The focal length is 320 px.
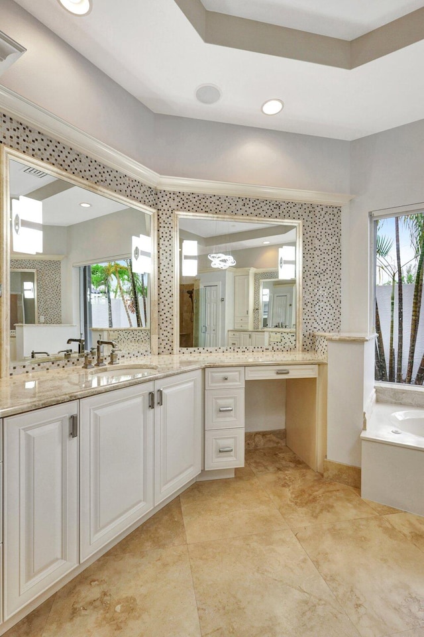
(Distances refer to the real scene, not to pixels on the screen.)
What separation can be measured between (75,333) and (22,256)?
548mm

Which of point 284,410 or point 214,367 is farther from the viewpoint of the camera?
point 284,410

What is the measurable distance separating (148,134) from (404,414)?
2982mm

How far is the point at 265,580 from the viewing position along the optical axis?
4.76 ft

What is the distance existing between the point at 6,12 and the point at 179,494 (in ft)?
9.47

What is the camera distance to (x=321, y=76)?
85.0 inches

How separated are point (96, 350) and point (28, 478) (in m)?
1.02

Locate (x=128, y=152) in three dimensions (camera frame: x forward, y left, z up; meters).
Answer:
(2.37, 0.62, 1.23)

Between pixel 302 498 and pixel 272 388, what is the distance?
3.28 feet

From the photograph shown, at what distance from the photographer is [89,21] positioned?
69.3 inches

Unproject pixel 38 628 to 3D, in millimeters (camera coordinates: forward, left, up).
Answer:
(1234, 668, -1193)

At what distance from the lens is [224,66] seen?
2.09 meters

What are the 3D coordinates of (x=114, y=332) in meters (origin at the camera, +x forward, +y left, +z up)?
(2.30, 0.70, -0.10)

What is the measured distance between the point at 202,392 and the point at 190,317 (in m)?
0.70

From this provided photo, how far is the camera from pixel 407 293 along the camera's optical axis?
273 cm

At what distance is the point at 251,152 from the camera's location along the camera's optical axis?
2760 mm

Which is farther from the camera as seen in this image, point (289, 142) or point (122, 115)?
point (289, 142)

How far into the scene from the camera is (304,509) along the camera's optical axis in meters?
1.98

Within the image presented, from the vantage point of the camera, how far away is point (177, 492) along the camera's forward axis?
6.89 ft

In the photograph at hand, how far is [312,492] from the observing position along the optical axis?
217 cm

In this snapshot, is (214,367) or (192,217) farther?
(192,217)
